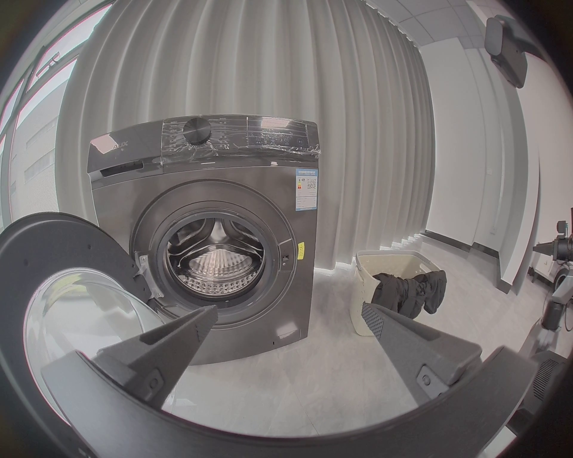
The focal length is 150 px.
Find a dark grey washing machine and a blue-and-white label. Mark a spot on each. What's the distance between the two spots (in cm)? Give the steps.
Dark grey washing machine: at (209, 202), depth ≈ 32.9 cm
Blue-and-white label: at (307, 177), depth ≈ 38.8 cm
Gap in the image plane ≈ 24.1 cm
Depth gap = 38.8 - 32.9 = 5.9 cm
Total distance = sqrt(gap in the image plane^2 + depth gap^2) = sqrt(24.1^2 + 5.9^2) = 24.8 cm
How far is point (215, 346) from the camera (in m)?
0.45
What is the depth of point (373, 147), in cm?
97.0
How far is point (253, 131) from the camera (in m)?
0.30
